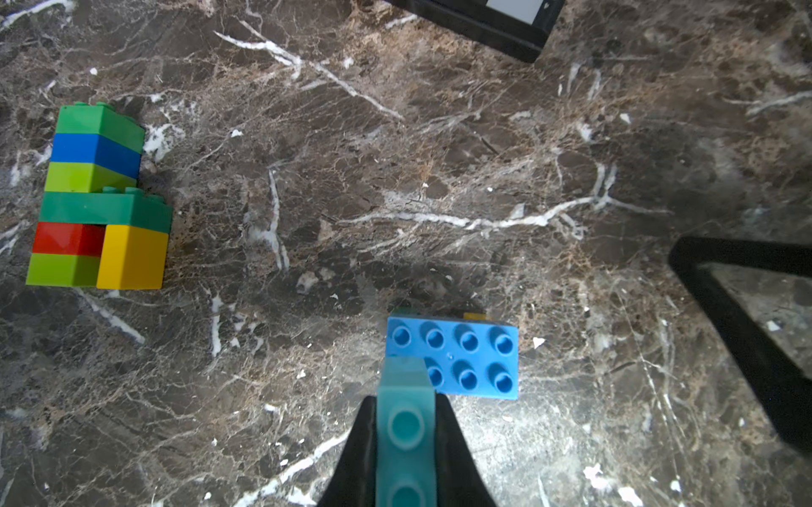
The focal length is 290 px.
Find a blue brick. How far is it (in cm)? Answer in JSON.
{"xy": [469, 351], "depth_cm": 13.2}
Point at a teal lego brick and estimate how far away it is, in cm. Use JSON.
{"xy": [404, 418], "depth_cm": 7.5}
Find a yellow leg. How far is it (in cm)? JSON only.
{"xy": [133, 250], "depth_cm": 18.6}
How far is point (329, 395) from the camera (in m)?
0.19
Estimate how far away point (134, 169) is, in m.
0.22
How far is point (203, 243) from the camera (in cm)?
21.1
